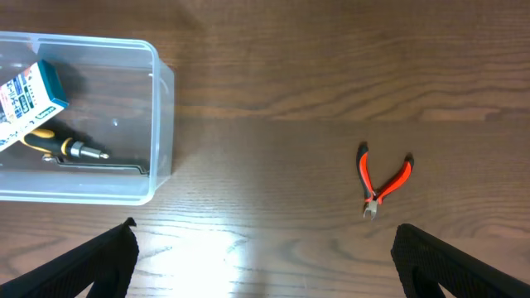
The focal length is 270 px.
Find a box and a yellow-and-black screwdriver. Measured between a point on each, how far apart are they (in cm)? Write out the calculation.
Box: at (114, 74), depth ≈ 39.1 cm
Yellow-and-black screwdriver: at (39, 140), depth ≈ 36.8 cm
Offset across the image ≈ 13.3 cm
Depth offset = 39.1 - 36.8 = 2.3 cm
Distance = √(offset across the image² + depth offset²) = √(13.3² + 2.3²) = 13.5 cm
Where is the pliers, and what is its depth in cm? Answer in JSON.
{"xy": [374, 195], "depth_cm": 40.0}
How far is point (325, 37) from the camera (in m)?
0.39
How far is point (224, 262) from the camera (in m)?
0.41
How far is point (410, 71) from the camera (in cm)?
39.5
